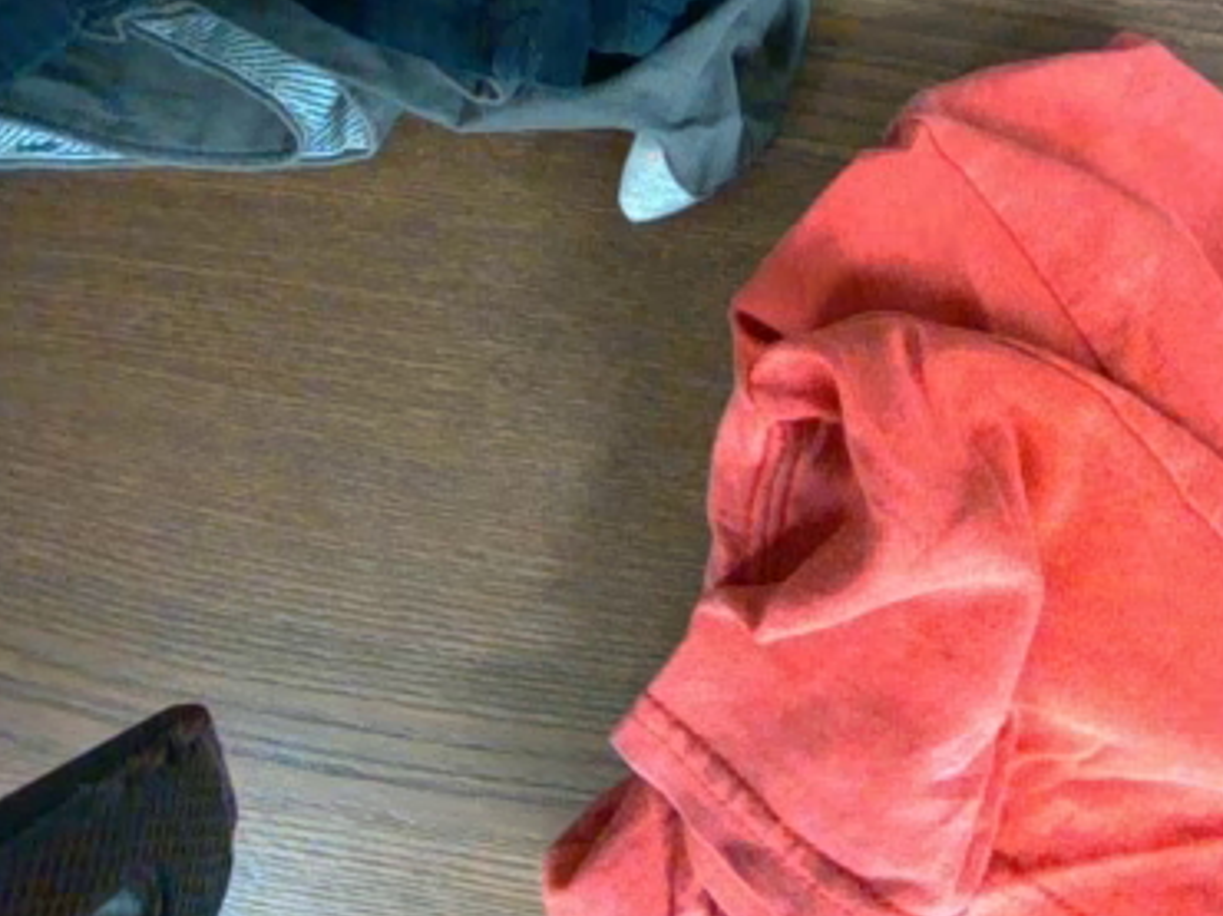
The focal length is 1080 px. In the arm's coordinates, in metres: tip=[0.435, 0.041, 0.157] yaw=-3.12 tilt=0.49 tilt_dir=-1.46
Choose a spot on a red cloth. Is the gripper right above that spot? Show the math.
Red cloth: pixel (1118, 507)
Spot straight below the gripper: (779, 569)
Gap right in the picture ~ 0.069 m
Gap up in the picture ~ 0.013 m
Picture right, in the arm's axes = (cos(yaw), sin(yaw)) = (cos(-3.12), sin(-3.12)) = (-1.000, -0.022)
Picture up, in the arm's axes = (-sin(yaw), cos(yaw)) = (0.022, -1.000)
Move = gap right * picture right + gap up * picture up = 0.069 * (-1.000, -0.022) + 0.013 * (0.022, -1.000) = (-0.069, -0.015) m
Goal = tip + move = (0.435, 0.041) + (-0.069, -0.015) = (0.366, 0.026) m
Distance to move = sqrt((-0.069)**2 + (-0.015)**2) = 0.071 m
Lined up (within 0.02 m)? 0.071 >= 0.02, so no
